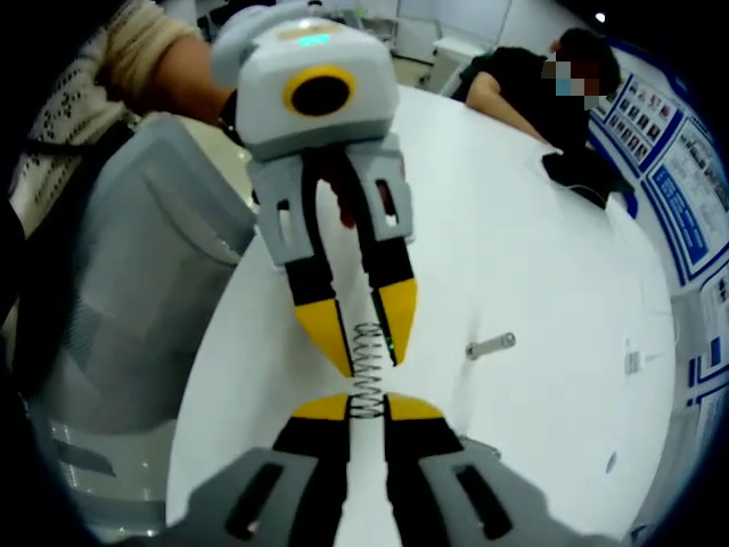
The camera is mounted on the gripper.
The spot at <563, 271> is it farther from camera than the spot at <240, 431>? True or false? true
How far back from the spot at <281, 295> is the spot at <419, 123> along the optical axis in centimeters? approximately 14.4 cm
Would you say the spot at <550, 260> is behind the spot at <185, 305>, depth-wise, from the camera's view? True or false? true
